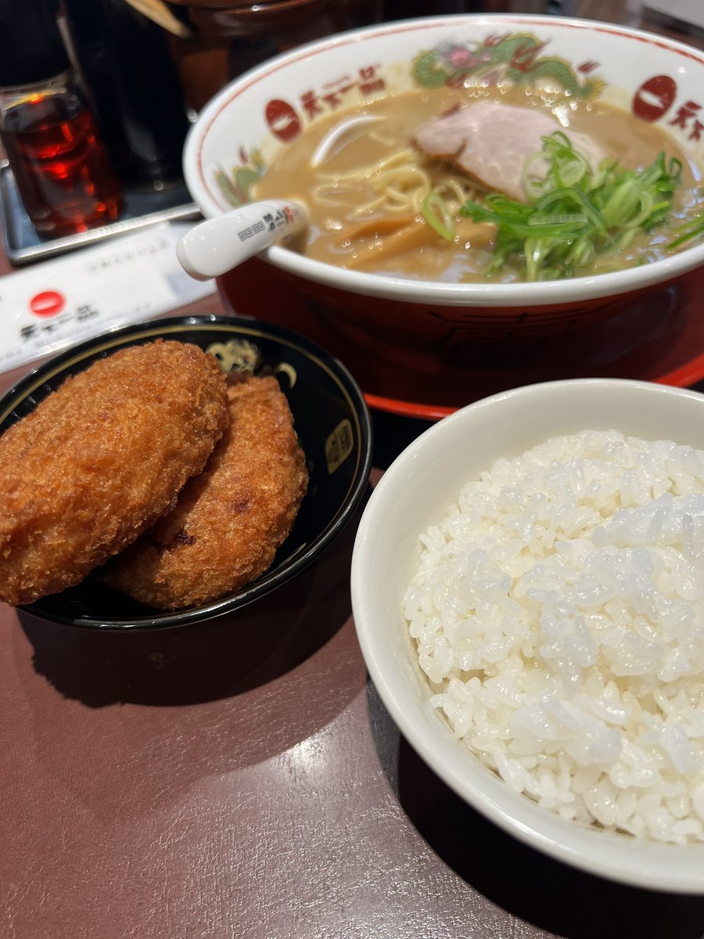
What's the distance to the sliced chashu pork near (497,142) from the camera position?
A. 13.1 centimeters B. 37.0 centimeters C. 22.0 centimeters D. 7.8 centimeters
B
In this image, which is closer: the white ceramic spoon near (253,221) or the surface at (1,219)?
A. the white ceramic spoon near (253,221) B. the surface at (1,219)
A
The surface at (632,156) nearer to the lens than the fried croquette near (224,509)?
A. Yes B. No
B
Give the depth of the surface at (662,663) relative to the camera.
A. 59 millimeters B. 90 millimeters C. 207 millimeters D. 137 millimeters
C
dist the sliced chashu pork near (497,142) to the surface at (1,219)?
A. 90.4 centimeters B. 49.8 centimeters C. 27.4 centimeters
C
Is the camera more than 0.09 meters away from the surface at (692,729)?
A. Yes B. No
A
